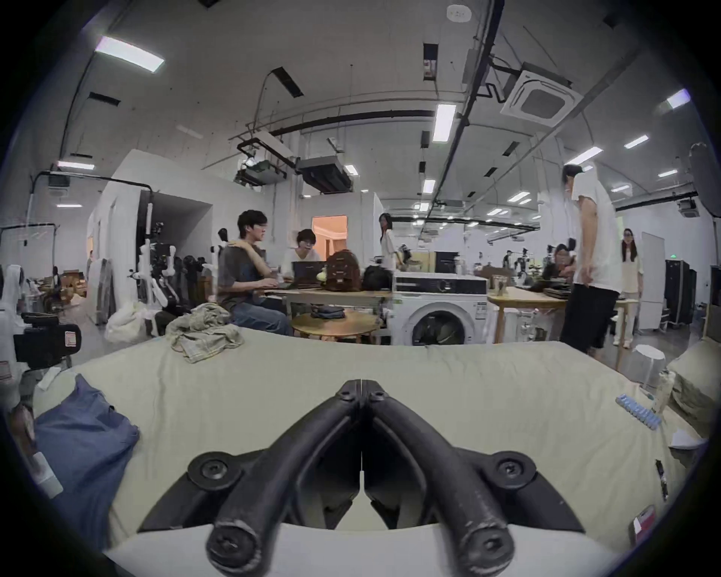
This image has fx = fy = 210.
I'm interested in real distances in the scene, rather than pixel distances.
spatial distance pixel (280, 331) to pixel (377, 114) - 3.8 m.
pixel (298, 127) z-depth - 3.3 m.
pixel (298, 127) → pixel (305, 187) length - 3.1 m.
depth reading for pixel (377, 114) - 3.0 m.
